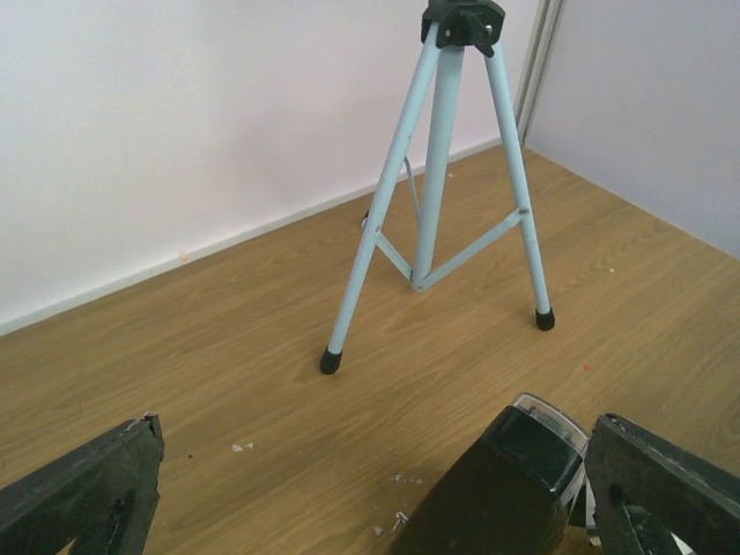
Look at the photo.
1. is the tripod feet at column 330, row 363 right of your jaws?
No.
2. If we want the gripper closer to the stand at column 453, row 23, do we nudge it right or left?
Right.
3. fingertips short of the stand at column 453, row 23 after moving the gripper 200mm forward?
Yes.
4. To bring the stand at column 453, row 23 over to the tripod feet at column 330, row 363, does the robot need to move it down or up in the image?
Down.
